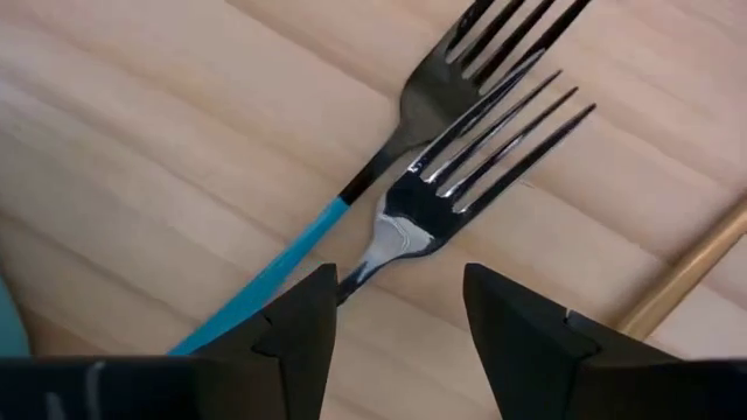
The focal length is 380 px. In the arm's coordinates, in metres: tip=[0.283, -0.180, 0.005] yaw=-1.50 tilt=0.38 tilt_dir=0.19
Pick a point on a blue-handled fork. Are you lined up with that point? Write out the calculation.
Blue-handled fork: at (347, 201)
Where the gripper would land: (405, 271)
Error right in the image ≈ -0.017 m
Error up in the image ≈ 0.022 m
Image right, in the arm's axes = (cos(yaw), sin(yaw)) = (cos(-1.50), sin(-1.50)) = (0.071, -0.997)
Image up, in the arm's axes = (-sin(yaw), cos(yaw)) = (0.997, 0.071)
Move = error right × image right + error up × image up = -0.017 × (0.071, -0.997) + 0.022 × (0.997, 0.071) = (0.021, 0.019) m
New position = tip + move = (0.283, -0.180) + (0.021, 0.019) = (0.304, -0.161) m
Length of the move = √(0.021² + 0.019²) = 0.028 m
Lined up (within 0.02 m)? 0.028 ≥ 0.02, so no
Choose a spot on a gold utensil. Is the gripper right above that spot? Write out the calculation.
Gold utensil: at (690, 274)
Where the gripper would land: (405, 271)
Error right in the image ≈ 0.089 m
Error up in the image ≈ -0.001 m
Image right, in the arm's axes = (cos(yaw), sin(yaw)) = (cos(-1.50), sin(-1.50)) = (0.071, -0.997)
Image up, in the arm's axes = (-sin(yaw), cos(yaw)) = (0.997, 0.071)
Move = error right × image right + error up × image up = 0.089 × (0.071, -0.997) + (-0.001) × (0.997, 0.071) = (0.005, -0.089) m
New position = tip + move = (0.283, -0.180) + (0.005, -0.089) = (0.288, -0.269) m
Length of the move = √(0.005² + (-0.089)²) = 0.089 m
Lined up (within 0.02 m)? 0.089 ≥ 0.02, so no
